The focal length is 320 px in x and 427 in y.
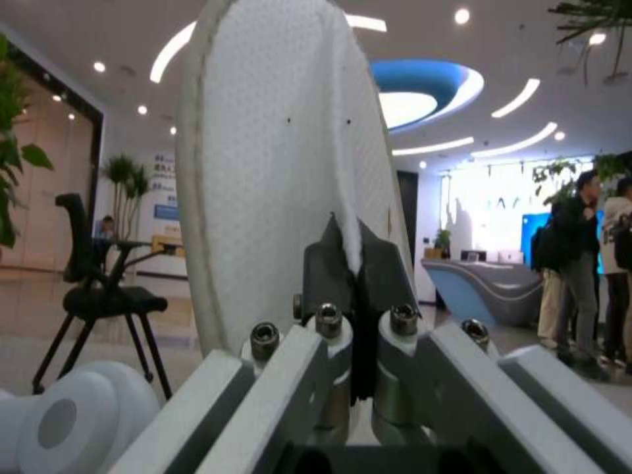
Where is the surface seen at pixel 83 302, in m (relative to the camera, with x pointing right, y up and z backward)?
(-0.969, -0.197, -1.320)

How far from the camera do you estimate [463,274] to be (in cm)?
505.4

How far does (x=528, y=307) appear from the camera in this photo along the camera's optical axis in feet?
15.175

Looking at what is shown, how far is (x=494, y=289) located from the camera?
15.878 ft

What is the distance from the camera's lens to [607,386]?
8.559ft

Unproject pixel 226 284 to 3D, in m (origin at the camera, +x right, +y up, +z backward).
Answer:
(-0.036, -0.014, -0.129)

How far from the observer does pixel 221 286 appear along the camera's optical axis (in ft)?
0.420

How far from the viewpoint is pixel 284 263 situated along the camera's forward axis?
13.8 cm

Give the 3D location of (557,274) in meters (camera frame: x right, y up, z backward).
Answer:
(2.772, -0.298, -3.612)

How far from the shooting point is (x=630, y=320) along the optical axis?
3.121 m

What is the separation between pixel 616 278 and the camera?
316.7cm

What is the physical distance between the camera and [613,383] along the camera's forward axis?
2692 mm
